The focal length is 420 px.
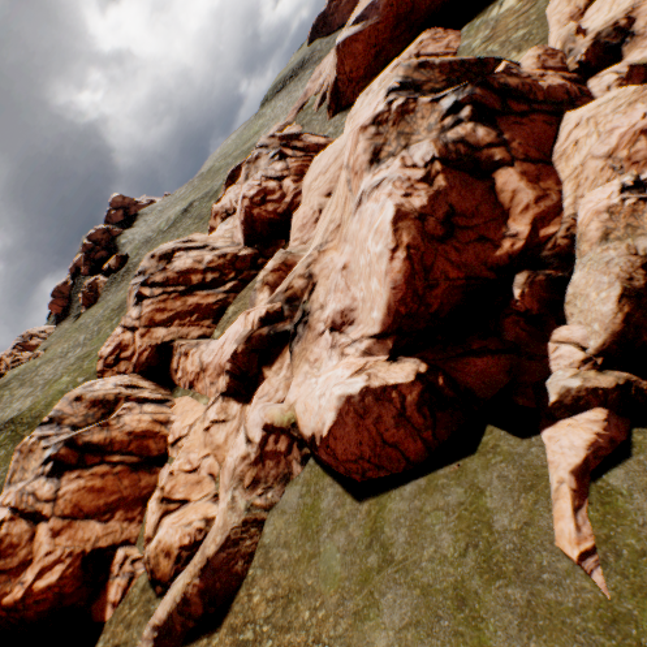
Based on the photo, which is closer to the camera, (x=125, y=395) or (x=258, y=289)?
(x=258, y=289)

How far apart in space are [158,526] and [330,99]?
155 feet

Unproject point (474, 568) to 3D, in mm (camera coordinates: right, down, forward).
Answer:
(3772, 6147, 10468)

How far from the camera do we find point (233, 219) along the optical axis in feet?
148

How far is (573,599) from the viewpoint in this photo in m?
8.88

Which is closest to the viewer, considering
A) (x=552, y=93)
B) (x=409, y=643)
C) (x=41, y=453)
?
(x=409, y=643)

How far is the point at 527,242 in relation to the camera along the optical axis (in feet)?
44.1

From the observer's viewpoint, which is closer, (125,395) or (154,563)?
(154,563)

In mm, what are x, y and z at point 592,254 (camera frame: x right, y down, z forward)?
(7550, -1931, 11894)

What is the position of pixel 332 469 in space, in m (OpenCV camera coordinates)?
(0.32, 5.51, 15.67)

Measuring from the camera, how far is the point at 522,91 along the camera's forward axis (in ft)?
55.0

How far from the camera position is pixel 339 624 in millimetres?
11914

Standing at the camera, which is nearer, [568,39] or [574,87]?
[574,87]

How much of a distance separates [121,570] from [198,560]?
6718mm

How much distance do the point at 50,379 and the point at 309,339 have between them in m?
50.6

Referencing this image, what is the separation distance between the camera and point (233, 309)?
32897 mm

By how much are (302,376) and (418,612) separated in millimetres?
10461

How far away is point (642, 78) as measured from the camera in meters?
16.8

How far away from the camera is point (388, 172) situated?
54.2 ft

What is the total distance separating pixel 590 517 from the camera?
9530mm

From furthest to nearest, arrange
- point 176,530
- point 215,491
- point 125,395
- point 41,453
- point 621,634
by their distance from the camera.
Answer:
point 125,395
point 41,453
point 215,491
point 176,530
point 621,634

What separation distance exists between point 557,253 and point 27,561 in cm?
2707

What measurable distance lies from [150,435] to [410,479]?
18.4 meters
